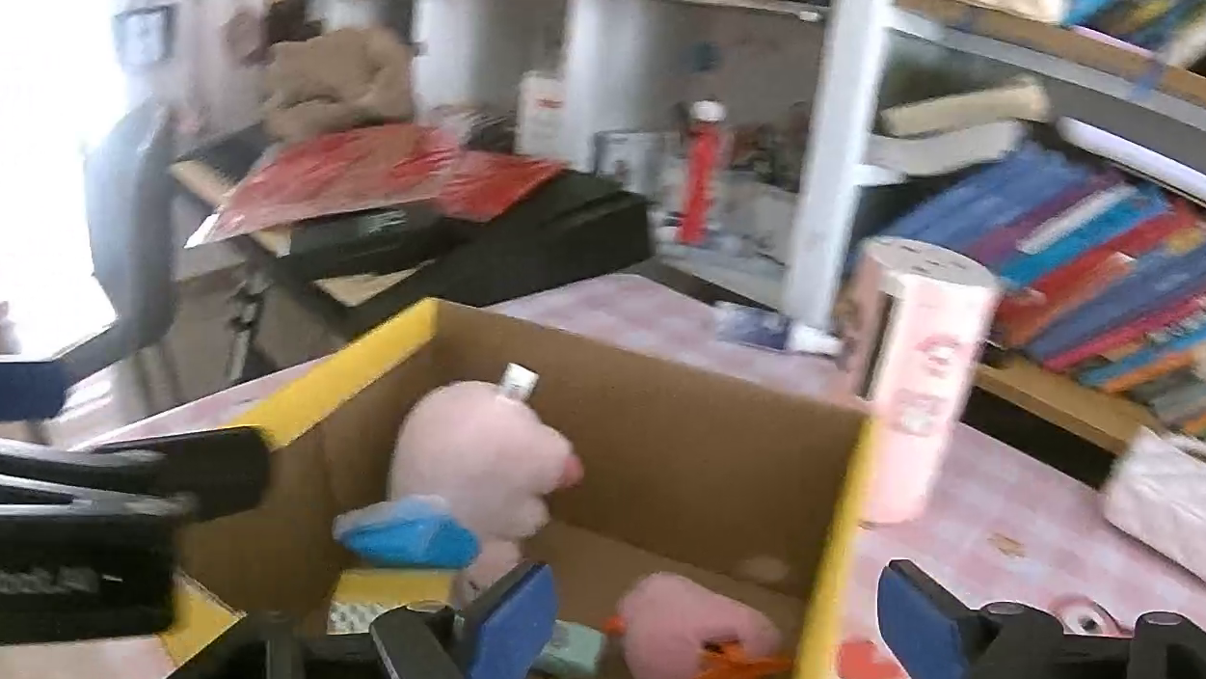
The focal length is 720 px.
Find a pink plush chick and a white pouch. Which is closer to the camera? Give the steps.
Pink plush chick: at (666, 620), depth ≈ 28.2 cm
White pouch: at (1180, 494), depth ≈ 42.1 cm
Depths: 28.2 < 42.1
Answer: pink plush chick
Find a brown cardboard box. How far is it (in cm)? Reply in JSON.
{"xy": [719, 481], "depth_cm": 34.5}
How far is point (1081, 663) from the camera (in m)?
0.077
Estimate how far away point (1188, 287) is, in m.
0.501
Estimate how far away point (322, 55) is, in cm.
97.7
